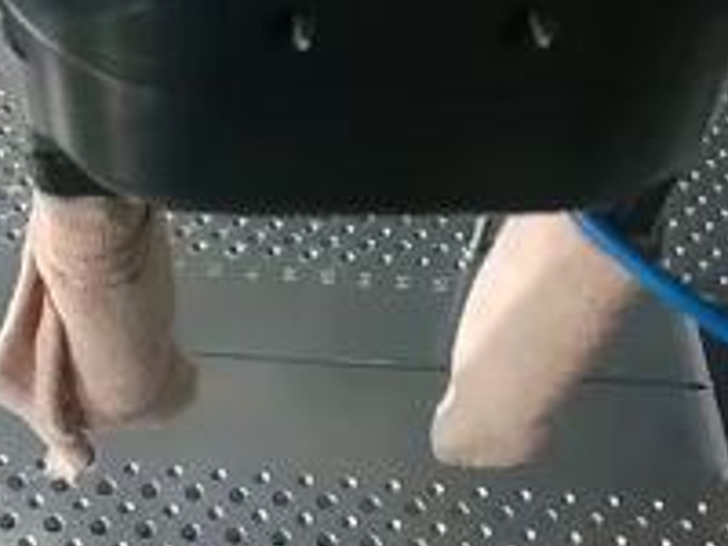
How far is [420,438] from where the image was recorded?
1.716 feet

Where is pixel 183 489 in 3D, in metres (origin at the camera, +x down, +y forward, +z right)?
(0.098, 0.489, -0.081)

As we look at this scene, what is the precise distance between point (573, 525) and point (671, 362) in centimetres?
11.5

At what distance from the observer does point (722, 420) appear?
0.547m

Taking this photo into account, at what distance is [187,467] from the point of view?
497 mm

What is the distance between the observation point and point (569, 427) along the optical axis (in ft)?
1.766

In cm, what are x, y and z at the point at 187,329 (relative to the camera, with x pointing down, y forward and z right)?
(2.8, 54.9, -8.8)

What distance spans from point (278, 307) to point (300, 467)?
0.311ft

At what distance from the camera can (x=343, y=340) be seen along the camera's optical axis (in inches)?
21.92

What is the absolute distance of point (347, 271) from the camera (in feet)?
1.928

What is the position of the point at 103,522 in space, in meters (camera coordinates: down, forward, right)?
(0.110, 0.476, -0.114)

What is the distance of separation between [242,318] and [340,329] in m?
0.050

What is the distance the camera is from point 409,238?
1.992 feet

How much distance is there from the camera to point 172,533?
0.474 m

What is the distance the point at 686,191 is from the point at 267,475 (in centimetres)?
30.9

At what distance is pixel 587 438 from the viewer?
0.536m

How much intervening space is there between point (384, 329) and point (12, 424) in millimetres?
189
